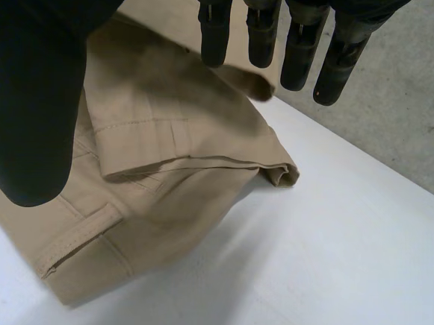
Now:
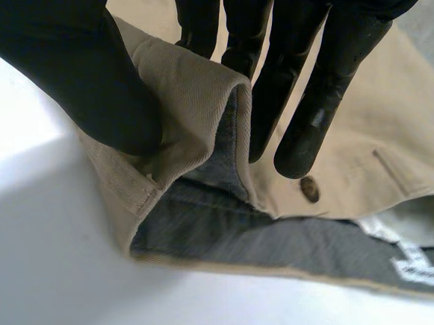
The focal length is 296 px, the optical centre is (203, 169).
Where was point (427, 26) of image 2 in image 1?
[383, 83]
